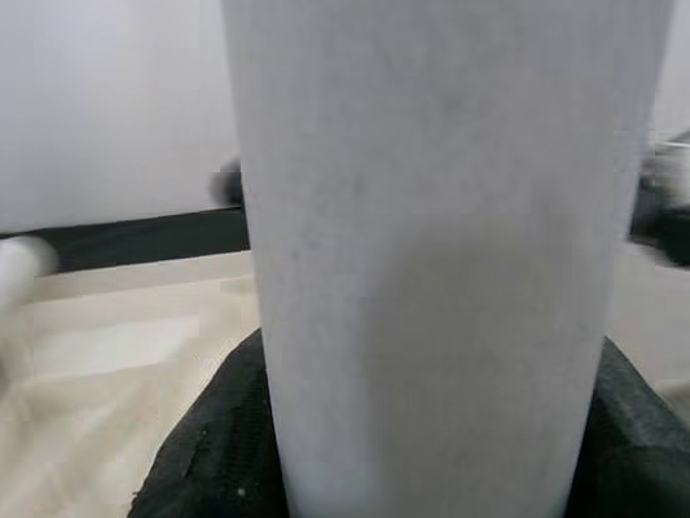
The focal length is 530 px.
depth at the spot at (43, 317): 0.463 meters
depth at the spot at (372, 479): 0.055 meters
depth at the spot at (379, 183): 0.055 meters
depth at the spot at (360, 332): 0.053 meters
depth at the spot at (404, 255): 0.055 meters
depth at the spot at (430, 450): 0.053 meters
